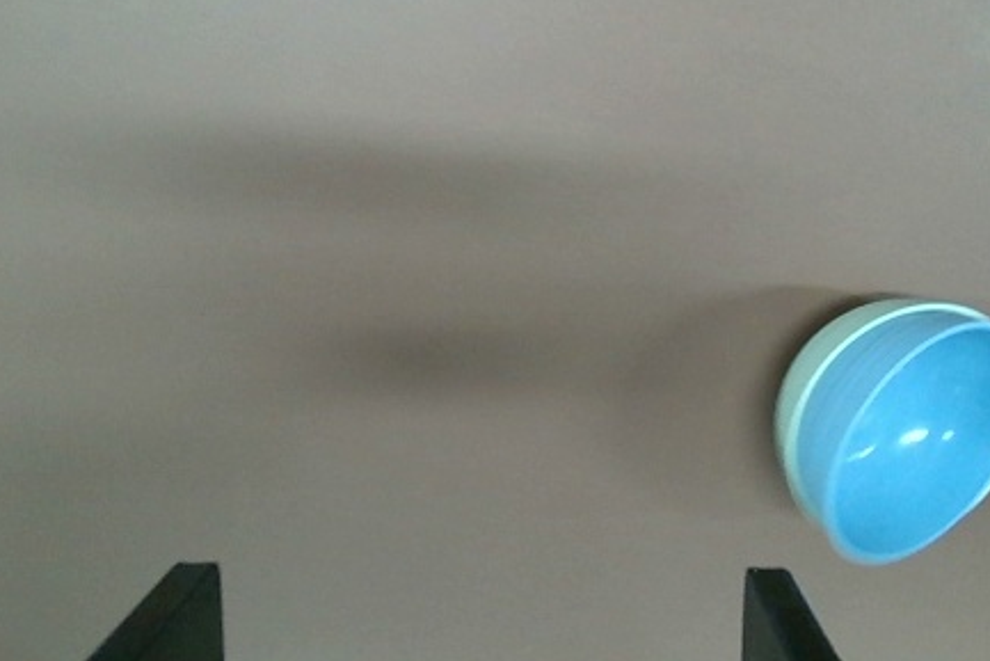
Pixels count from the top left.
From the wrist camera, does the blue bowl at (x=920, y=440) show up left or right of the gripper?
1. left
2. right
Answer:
2
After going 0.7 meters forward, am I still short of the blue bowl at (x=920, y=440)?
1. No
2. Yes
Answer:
1
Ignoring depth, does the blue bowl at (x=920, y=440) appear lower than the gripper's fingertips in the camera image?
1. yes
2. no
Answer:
2
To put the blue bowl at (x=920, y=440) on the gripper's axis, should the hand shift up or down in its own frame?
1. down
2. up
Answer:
1
